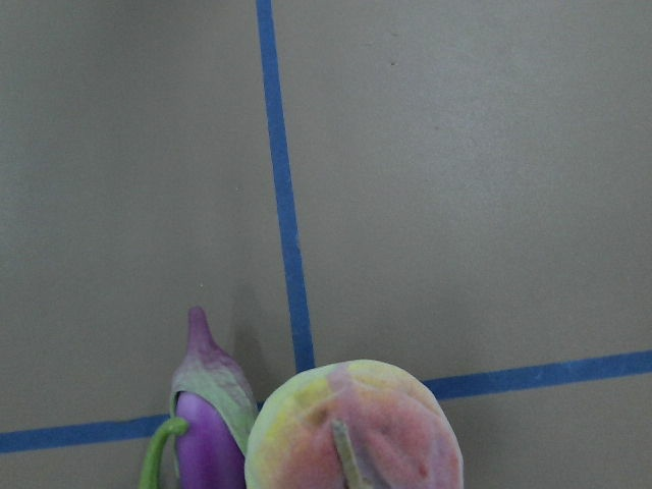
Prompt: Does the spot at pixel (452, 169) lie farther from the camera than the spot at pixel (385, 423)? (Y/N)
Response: Y

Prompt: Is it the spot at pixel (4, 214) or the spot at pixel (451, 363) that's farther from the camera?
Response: spot at pixel (4, 214)

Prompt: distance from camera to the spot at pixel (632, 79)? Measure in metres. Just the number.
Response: 0.260

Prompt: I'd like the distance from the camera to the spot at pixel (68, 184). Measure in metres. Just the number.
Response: 0.287

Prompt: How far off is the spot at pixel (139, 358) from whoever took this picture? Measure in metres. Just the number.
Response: 0.248

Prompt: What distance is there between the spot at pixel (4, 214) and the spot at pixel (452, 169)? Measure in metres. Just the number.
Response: 0.269

